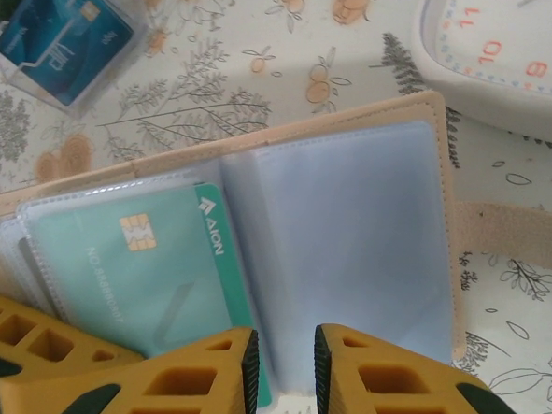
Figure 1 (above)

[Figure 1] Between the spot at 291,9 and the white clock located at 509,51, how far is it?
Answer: approx. 12 cm
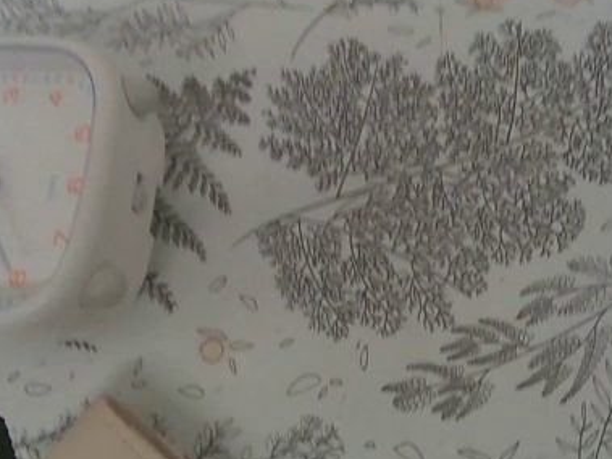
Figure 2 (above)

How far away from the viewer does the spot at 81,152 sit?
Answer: approx. 19 cm
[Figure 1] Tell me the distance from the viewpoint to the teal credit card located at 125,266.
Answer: approx. 11 cm
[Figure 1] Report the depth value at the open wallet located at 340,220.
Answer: approx. 10 cm
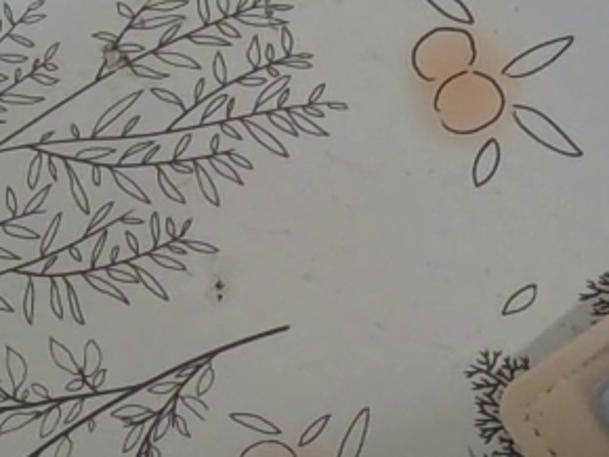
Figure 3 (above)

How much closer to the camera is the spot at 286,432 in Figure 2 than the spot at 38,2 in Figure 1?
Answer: 4 cm
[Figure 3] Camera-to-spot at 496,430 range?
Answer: approx. 11 cm
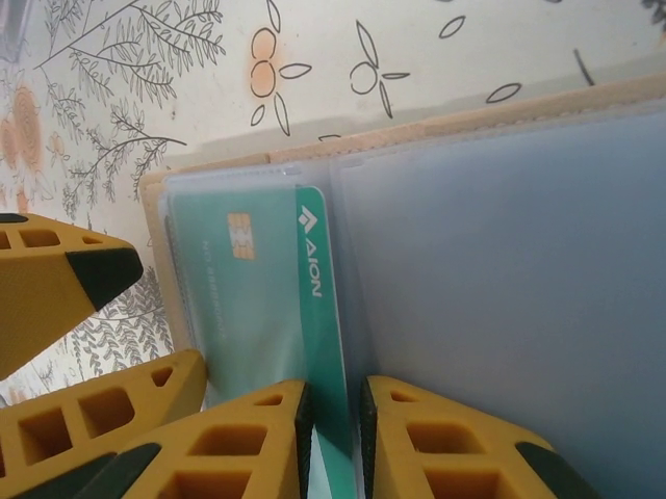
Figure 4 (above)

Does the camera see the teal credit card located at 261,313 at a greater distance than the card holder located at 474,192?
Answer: yes
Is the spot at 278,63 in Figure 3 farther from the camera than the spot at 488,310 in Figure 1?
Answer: no
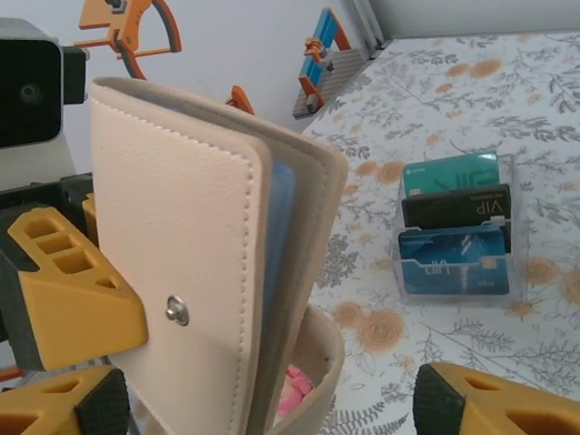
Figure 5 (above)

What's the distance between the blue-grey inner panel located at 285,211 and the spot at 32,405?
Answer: approx. 6 cm
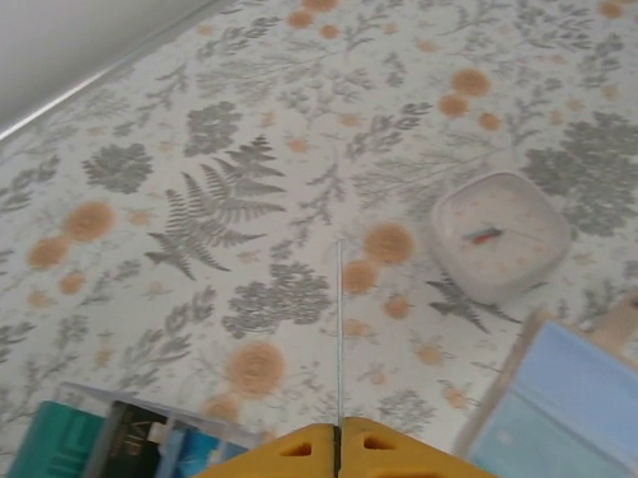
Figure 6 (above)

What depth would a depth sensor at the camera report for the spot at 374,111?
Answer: approx. 49 cm
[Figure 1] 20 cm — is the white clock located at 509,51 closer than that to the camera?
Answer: yes
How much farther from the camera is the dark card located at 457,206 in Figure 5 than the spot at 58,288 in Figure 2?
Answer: 23 cm
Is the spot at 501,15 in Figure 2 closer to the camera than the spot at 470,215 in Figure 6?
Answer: yes
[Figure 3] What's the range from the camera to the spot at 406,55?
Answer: approx. 12 cm
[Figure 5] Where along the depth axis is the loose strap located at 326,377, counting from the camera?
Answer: approx. 12 cm
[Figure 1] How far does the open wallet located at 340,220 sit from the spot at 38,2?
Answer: approx. 26 cm
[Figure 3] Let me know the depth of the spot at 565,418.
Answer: approx. 11 cm
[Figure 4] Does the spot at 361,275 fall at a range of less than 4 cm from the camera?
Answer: no
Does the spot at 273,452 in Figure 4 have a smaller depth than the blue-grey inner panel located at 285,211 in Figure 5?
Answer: yes
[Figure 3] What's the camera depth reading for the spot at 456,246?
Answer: approx. 12 cm
